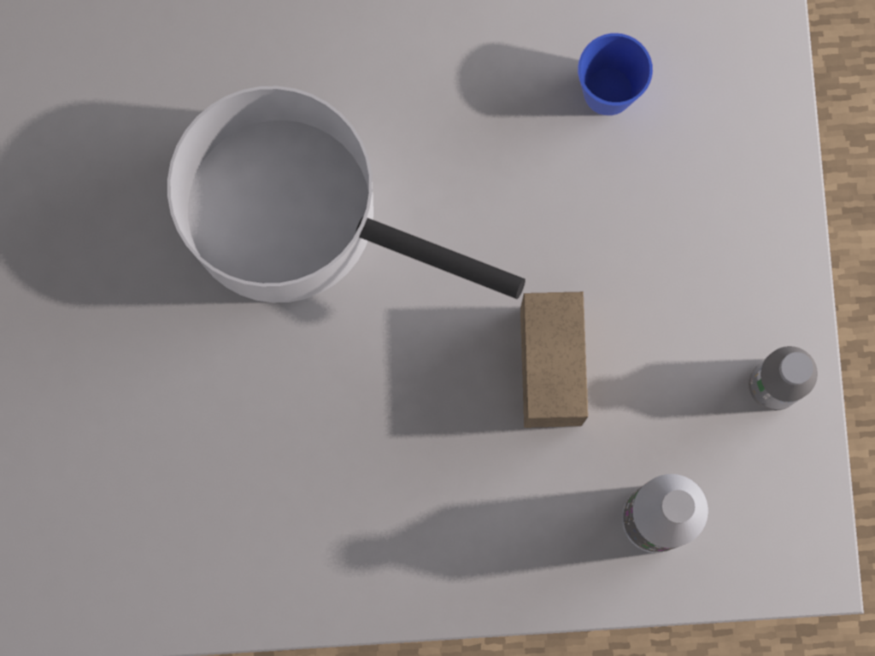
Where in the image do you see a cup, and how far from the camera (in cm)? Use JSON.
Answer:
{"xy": [613, 73], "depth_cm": 209.6}

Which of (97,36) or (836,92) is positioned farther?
(836,92)

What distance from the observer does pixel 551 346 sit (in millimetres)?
1964

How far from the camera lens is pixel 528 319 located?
196.8cm

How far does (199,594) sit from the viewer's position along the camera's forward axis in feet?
6.63

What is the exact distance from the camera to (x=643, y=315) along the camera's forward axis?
206.2 centimetres

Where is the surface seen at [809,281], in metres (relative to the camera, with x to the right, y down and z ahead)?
(0.381, -0.048, 2.066)

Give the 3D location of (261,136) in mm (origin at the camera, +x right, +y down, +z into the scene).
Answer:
(-182, -198, 2087)

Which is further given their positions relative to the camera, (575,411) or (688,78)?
(688,78)

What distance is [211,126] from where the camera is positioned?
202.4cm

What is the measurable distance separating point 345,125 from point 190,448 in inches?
14.31

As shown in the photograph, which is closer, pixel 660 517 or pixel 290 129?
pixel 660 517

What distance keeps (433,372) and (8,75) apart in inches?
21.31

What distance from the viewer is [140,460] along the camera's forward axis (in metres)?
2.04

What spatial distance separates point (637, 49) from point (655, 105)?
8.5 centimetres

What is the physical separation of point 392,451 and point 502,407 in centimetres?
11.9

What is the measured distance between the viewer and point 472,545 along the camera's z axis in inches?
79.81

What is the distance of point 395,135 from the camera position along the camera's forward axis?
6.859 feet
